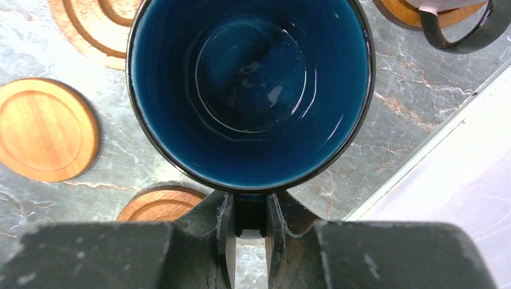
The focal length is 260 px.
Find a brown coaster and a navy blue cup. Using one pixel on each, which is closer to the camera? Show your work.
Brown coaster: at (48, 124), depth ≈ 21.8 cm
Navy blue cup: at (250, 73), depth ≈ 15.2 cm
Compare the depths: 15.2 < 21.8
Closer: navy blue cup
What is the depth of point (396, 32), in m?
0.218
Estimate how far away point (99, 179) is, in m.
0.239
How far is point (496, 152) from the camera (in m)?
0.210
